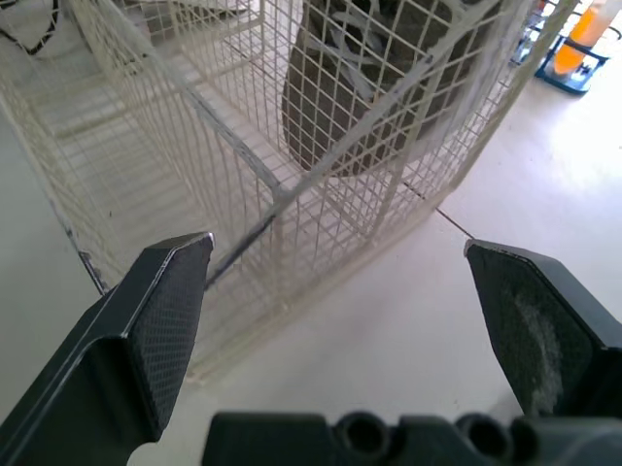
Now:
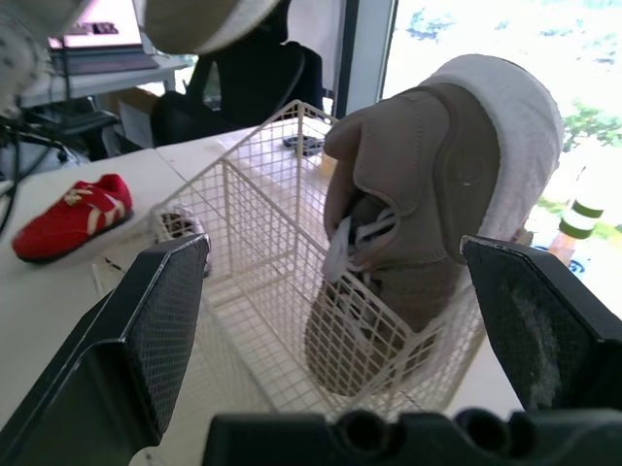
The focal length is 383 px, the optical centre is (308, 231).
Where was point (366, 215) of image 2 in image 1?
out of view
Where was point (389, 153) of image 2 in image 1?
out of view
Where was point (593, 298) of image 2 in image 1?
on the gripper
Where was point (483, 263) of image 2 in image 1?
on the gripper
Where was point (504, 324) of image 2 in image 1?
on the gripper
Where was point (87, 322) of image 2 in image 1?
on the gripper
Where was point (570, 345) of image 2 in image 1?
on the gripper
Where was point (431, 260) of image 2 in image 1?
out of view
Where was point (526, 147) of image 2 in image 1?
out of view
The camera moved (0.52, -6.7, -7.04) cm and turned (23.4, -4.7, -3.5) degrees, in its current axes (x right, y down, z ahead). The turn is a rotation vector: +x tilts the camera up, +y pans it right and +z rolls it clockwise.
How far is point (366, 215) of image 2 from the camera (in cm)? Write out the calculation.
Same point in image 1: out of view, so can't triangulate
Depth ≈ 22.1 cm
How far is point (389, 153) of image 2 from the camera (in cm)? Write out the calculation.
Same point in image 1: out of view, so can't triangulate
Depth ≈ 17.2 cm
